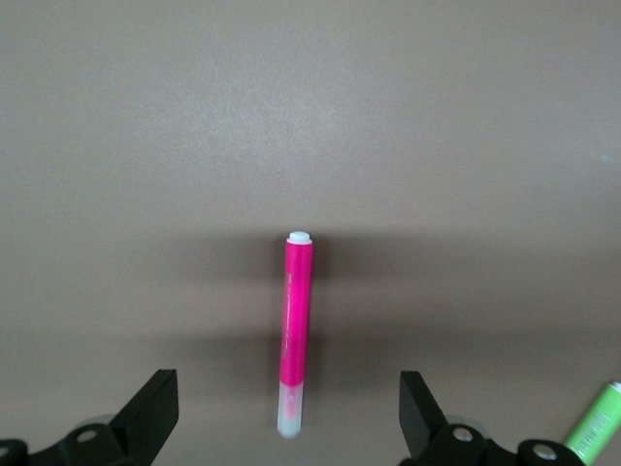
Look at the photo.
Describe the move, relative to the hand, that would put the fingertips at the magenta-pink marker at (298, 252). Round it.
To get to the magenta-pink marker: 0 cm to the right, 5 cm up and 6 cm forward.
